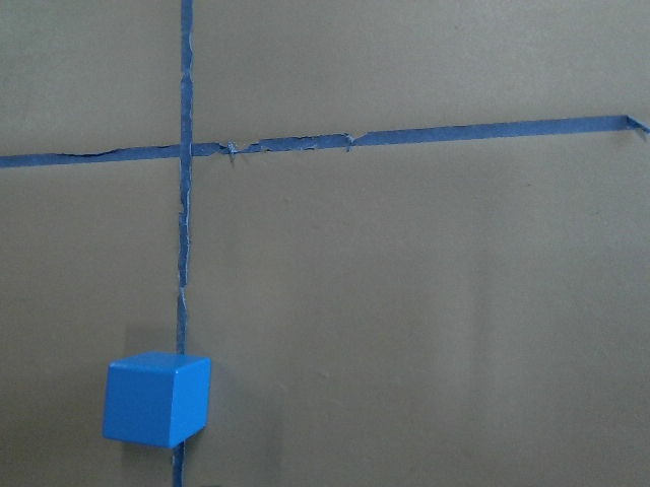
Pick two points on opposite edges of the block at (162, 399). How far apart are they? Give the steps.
Actual span ~ 6.7 cm
Endpoints: (106, 395), (207, 403)
Span in the image = sqrt((207 - 106)**2 + (403 - 395)**2) = 101 px
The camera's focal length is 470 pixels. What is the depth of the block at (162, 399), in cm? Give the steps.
Distance from the camera = focal length * actual span / span in the image = 470 * 6.7 / 101 = 31.2 cm
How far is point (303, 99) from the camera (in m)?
0.344
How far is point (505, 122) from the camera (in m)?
0.315
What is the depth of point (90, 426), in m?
0.358
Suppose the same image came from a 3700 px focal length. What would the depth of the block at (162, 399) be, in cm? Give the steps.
Distance from the camera = focal length * actual span / span in the image = 3700 * 6.7 / 101 = 245.4 cm
